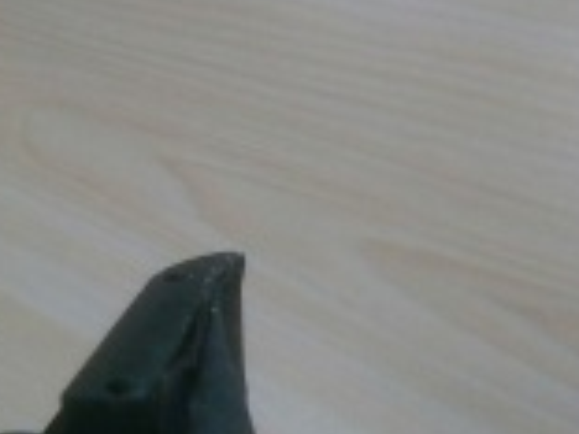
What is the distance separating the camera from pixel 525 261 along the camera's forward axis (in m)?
0.226

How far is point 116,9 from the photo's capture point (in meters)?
0.371

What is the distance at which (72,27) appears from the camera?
0.366m

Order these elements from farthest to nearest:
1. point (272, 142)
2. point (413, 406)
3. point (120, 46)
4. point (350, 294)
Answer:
1. point (120, 46)
2. point (272, 142)
3. point (350, 294)
4. point (413, 406)

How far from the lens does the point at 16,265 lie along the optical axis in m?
0.269

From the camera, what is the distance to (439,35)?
12.18 inches

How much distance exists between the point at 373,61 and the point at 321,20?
0.039 meters

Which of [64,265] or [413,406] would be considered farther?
[64,265]

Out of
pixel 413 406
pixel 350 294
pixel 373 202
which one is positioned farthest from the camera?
pixel 373 202

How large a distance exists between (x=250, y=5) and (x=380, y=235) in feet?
0.489

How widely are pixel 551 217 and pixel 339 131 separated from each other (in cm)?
8.2

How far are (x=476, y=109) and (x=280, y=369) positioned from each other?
0.387 ft

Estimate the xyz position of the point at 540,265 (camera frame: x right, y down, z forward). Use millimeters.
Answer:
(72, 14, 224)

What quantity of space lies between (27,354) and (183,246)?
0.055 m

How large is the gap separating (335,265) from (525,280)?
5.6 cm

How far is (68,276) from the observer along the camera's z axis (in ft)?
0.855

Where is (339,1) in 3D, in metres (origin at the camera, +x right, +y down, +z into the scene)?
(0.022, -0.089, 0.339)

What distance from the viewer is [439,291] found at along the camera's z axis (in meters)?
0.226

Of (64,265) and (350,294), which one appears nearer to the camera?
(350,294)

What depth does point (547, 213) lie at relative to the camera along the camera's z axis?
9.33 inches

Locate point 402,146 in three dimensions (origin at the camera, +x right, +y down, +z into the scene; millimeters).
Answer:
(39, -24, 271)

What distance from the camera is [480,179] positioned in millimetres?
252

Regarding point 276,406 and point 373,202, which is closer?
point 276,406
